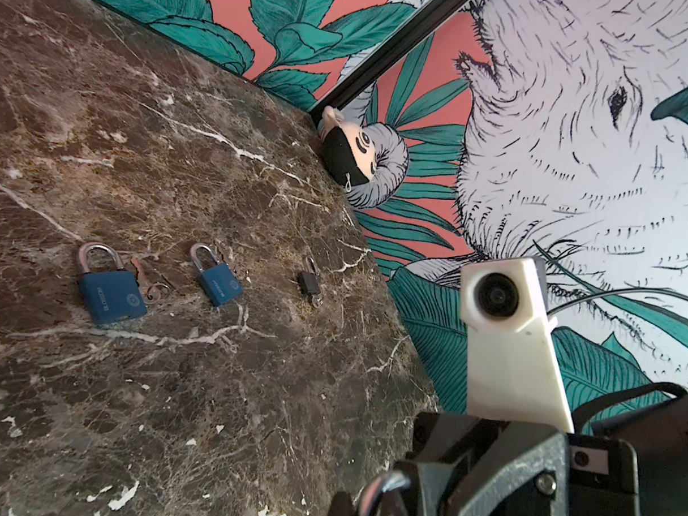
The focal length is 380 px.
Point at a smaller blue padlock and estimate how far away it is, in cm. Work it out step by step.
Position in the image: (218, 282)
Endpoints: (193, 245), (230, 300)
Apparent size = sqrt((230 - 193)^2 + (300 - 245)^2) = 66 px
Actual size: about 6.9 cm
Distance = focal length * actual size / apparent size = 380 * 6.9 / 66 = 39.7 cm
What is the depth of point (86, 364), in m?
0.268
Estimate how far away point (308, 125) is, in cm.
75.9
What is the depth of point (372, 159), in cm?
73.0
